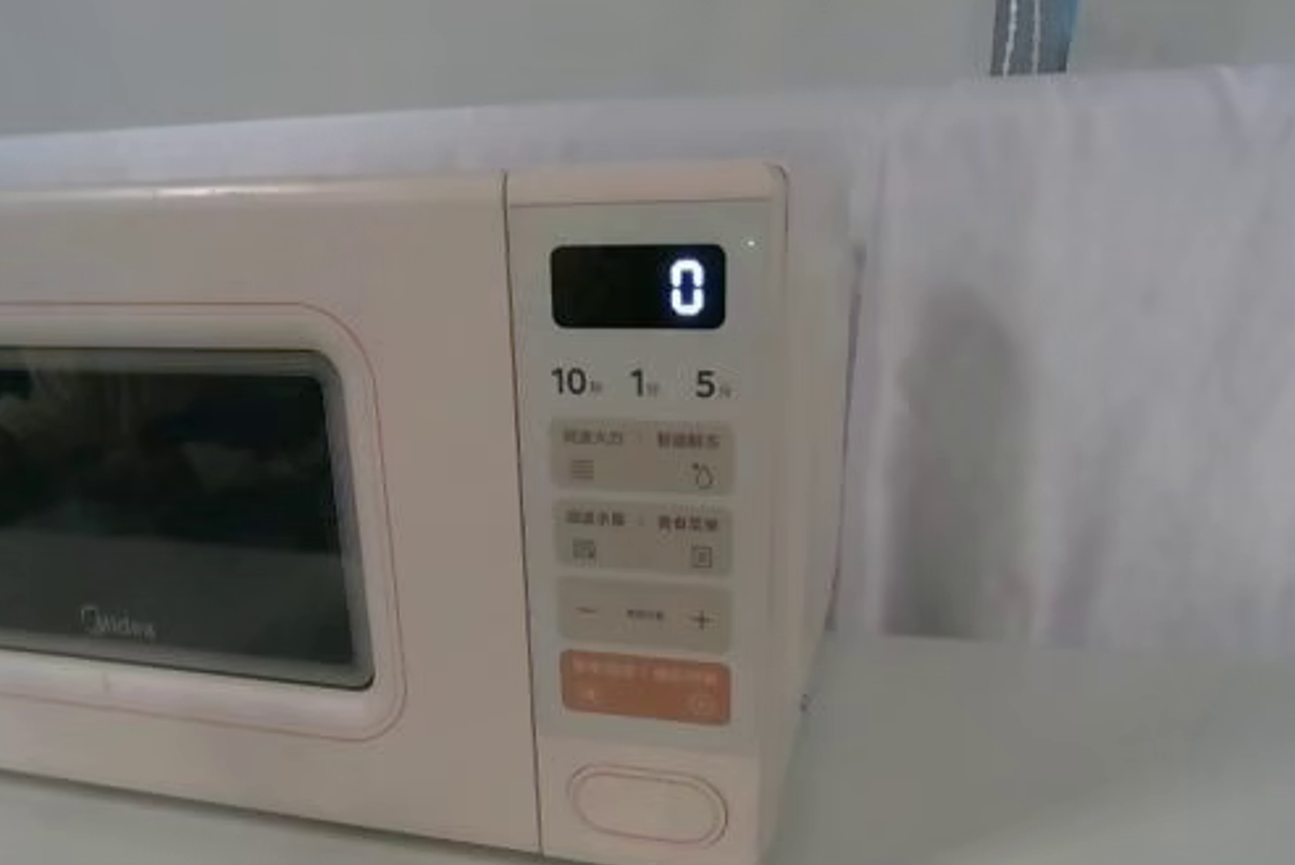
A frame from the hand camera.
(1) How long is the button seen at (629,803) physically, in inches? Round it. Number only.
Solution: 2
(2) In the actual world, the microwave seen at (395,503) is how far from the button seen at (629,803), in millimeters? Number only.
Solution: 133
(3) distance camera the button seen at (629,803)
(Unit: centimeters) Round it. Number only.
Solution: 37
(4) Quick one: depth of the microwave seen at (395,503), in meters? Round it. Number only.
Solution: 0.35
